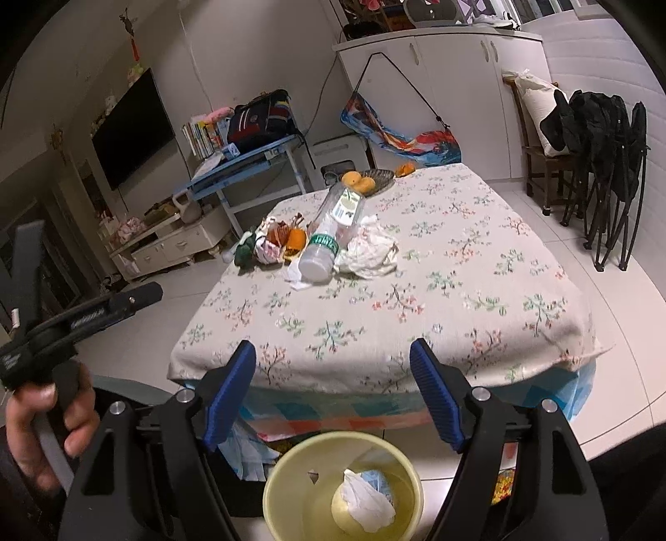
the yellow bin @ (291,470) vs point (167,152), which is further away
Point (167,152).
does point (296,327) sit closer to the lens than point (324,281) does
Yes.
How far into the scene is the spot @ (333,233), counting from the camera? (in mm)
317 millimetres.
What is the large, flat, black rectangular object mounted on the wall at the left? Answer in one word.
Television
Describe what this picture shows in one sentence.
A hand-held gripper with blue-padded jaws is held over a pale yellow bin in front of a table with a floral cloth, on which lie a clear plastic bottle, crumpled tissue and other items, in a white-tiled living room.
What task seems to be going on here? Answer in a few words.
Clearing rubbish off a table
From where the camera stands, is point (341,289) or point (157,354) closer?
Point (341,289).
